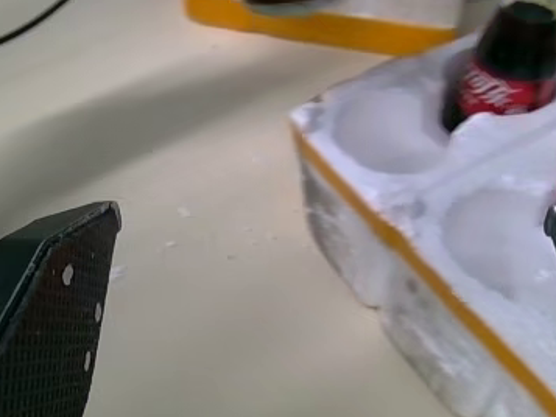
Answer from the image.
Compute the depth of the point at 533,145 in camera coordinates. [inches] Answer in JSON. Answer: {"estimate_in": 13.4}
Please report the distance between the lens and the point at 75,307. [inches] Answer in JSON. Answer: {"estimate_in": 3.1}
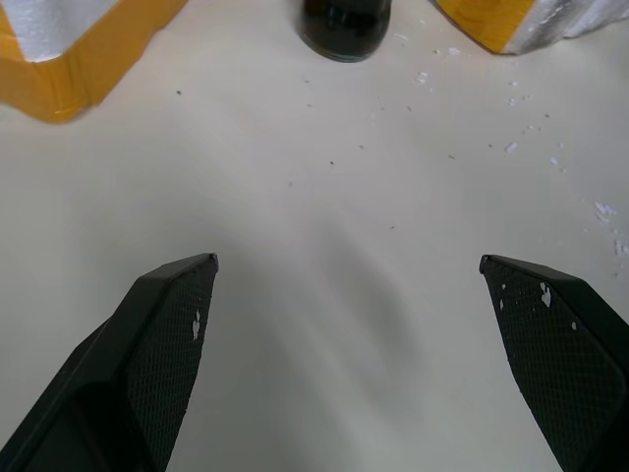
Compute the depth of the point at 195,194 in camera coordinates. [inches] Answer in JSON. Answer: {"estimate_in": 6.9}
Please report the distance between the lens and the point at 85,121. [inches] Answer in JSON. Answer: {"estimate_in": 7.2}
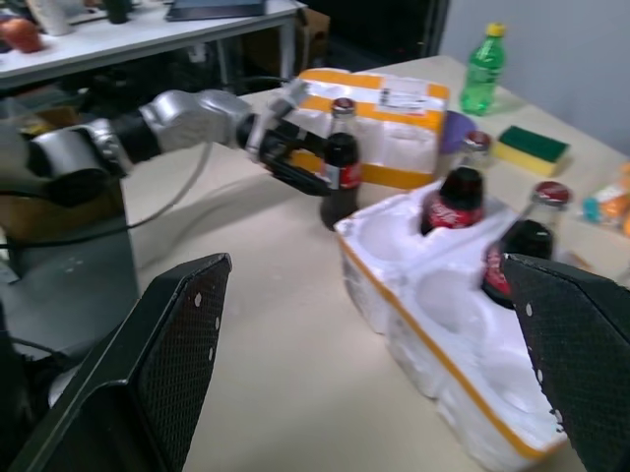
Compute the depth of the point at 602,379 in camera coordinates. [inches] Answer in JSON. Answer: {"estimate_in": 2.6}
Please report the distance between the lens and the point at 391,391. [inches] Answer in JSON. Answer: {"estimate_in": 14.8}
